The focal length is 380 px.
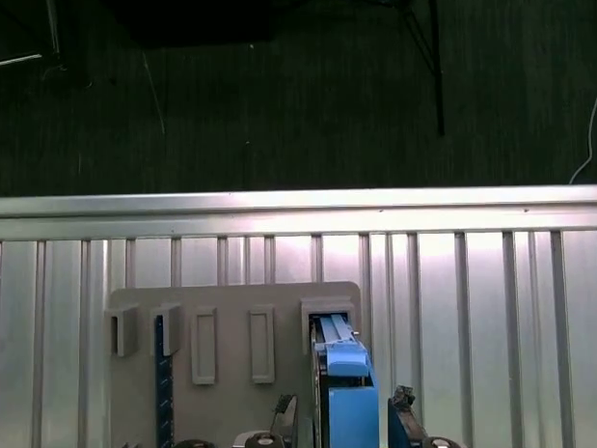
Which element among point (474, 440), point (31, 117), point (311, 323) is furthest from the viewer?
point (31, 117)

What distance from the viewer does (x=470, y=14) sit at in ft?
3.708

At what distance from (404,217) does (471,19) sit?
3.597 feet

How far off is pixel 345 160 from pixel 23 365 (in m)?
0.931

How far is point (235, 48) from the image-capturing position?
45.48 inches

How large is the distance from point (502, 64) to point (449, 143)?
0.287 metres

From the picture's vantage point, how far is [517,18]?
3.696 ft

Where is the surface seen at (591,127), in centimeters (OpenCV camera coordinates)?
(85.3, -27.9, 109.8)

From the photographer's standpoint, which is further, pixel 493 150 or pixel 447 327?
pixel 493 150

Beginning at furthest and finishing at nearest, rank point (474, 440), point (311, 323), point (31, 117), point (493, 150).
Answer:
point (31, 117)
point (493, 150)
point (474, 440)
point (311, 323)

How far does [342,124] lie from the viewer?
1123mm

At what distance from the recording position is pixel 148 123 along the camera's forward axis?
115.8cm

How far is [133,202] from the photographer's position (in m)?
0.319

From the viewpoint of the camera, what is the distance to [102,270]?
0.318m

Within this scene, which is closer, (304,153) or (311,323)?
(311,323)

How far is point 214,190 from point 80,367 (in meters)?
0.853

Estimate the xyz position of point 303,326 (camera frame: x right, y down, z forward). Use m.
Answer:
(0.003, 0.074, 0.276)

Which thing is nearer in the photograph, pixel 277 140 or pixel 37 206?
pixel 37 206

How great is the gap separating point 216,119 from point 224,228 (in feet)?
2.965

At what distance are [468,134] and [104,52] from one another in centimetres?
112.8

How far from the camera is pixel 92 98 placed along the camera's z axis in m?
1.173

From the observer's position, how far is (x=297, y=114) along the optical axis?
3.712ft

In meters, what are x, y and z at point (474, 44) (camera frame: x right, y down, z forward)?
(0.519, -0.529, 1.122)
